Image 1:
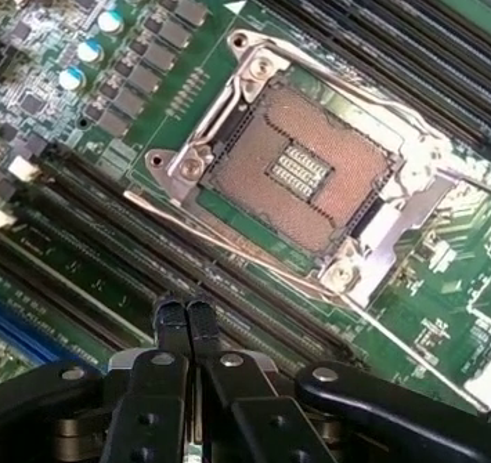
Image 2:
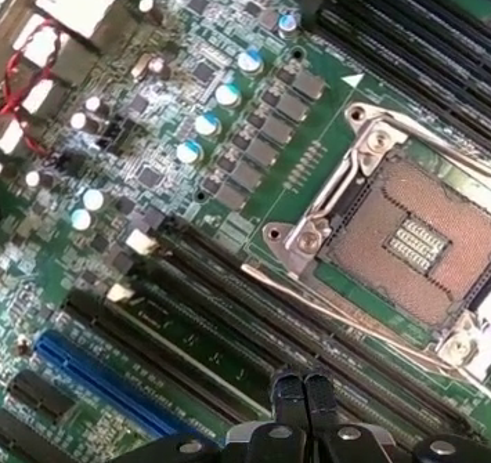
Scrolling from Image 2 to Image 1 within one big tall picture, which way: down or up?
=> Down
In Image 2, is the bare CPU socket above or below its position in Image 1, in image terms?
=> Below
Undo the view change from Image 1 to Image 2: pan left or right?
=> Right
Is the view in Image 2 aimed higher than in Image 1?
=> Yes
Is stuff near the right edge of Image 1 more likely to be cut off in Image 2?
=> Yes
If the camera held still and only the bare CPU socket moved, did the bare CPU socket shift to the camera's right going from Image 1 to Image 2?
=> Yes
